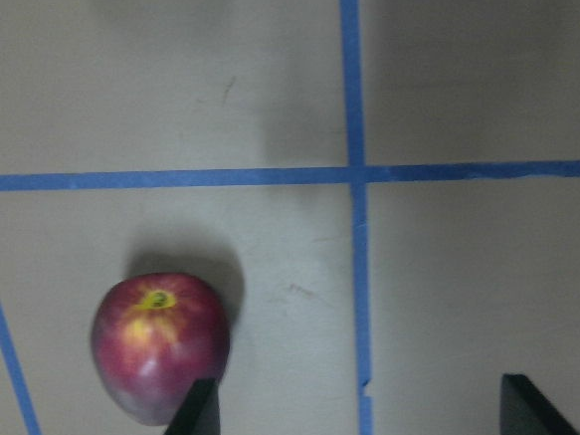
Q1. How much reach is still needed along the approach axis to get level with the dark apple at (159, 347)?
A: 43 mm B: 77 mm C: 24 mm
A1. B: 77 mm

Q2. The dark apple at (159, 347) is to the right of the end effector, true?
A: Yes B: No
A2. B: No

